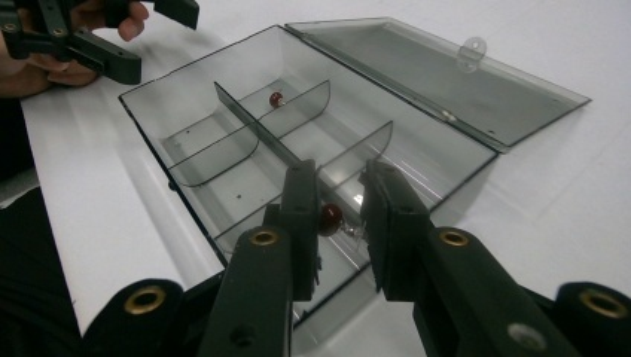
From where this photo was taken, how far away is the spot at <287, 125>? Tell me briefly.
Maybe 22.3 cm.
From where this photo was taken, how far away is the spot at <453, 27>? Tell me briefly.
Maybe 29.3 cm.
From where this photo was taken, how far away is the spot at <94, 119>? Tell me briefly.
Maybe 26.1 cm.
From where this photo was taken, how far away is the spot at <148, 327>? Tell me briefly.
Maybe 5.2 cm.
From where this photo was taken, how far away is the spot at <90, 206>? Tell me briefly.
Maybe 20.6 cm.
